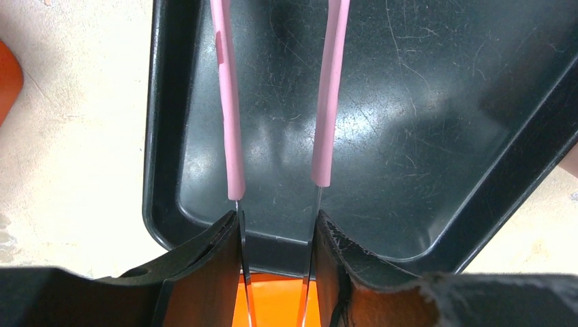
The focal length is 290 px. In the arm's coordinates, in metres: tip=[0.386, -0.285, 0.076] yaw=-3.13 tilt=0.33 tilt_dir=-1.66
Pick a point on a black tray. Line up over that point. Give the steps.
Black tray: pixel (458, 117)
Spot straight below the gripper: (278, 161)
Error right in the picture ≈ 0.115 m
Error up in the picture ≈ 0.033 m
Picture right, in the arm's axes = (cos(yaw), sin(yaw)) = (cos(-3.13), sin(-3.13)) = (-1.000, -0.012)
Picture up, in the arm's axes = (-sin(yaw), cos(yaw)) = (0.012, -1.000)
Move = error right · picture right + error up · picture up = 0.115 · (-1.000, -0.012) + 0.033 · (0.012, -1.000) = (-0.115, -0.034) m
Target = tip + move = (0.386, -0.285) + (-0.115, -0.034) = (0.271, -0.319) m
Distance to move = √((-0.115)² + (-0.034)²) = 0.120 m
Lined up before the move (within 0.02 m)? 0.120 ≥ 0.02, so no
